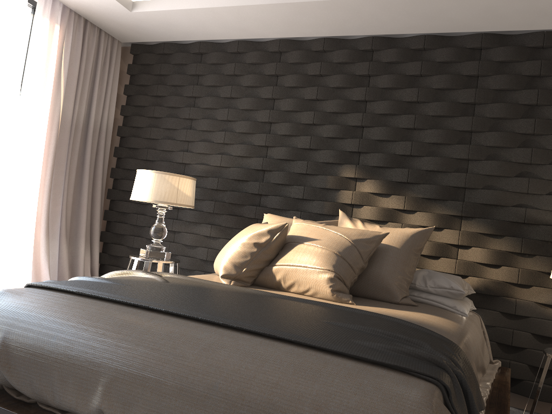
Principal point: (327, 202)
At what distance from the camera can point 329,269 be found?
7.99ft

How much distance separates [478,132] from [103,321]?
2620mm

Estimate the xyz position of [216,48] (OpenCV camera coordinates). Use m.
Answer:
(-0.98, -1.36, 4.18)

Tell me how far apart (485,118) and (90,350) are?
2.75 metres

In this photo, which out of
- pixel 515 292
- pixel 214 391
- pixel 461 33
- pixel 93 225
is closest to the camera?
pixel 214 391

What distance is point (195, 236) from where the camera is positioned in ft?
13.2

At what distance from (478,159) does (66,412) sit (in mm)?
2733

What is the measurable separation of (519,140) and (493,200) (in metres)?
0.44

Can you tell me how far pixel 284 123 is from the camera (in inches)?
150

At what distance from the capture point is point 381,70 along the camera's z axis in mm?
3581

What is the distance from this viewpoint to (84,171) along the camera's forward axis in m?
4.16

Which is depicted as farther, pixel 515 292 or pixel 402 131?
pixel 402 131

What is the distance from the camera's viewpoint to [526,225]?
123 inches

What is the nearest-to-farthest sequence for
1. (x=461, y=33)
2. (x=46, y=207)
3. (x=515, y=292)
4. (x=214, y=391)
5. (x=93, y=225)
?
(x=214, y=391) < (x=515, y=292) < (x=461, y=33) < (x=46, y=207) < (x=93, y=225)

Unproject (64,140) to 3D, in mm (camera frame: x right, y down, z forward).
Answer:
(-2190, -515, 3947)

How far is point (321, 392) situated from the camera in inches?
51.4

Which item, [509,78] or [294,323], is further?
[509,78]

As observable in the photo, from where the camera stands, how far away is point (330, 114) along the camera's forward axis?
3705mm

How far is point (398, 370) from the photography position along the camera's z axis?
1461 millimetres

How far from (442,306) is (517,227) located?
32.3 inches

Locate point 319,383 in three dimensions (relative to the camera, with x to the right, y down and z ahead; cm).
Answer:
(-3, 51, 133)

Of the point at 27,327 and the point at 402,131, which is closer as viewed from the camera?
the point at 27,327

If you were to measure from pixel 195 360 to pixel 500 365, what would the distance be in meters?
2.24
